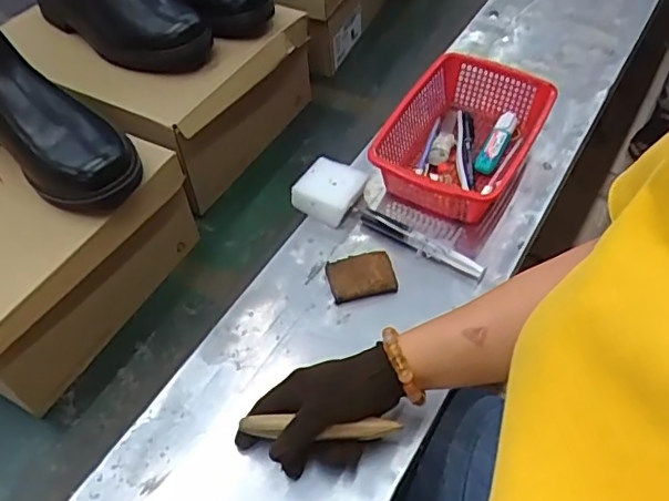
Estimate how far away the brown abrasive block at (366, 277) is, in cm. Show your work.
Endpoints: (328, 283), (393, 269)
True size: about 6.9 cm
Size in pixels = sqrt((393 - 328)^2 + (283 - 269)^2) = 66 px
Focal length: about 620 px
Distance from the camera = focal length * true size / size in pixels = 620 * 6.9 / 66 = 64.8 cm
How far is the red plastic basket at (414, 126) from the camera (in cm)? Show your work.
Endpoints: (496, 62), (417, 207)
True size: about 19.1 cm
Size in pixels = sqrt((496 - 417)^2 + (207 - 62)^2) = 165 px
Distance from the camera = focal length * true size / size in pixels = 620 * 19.1 / 165 = 71.8 cm
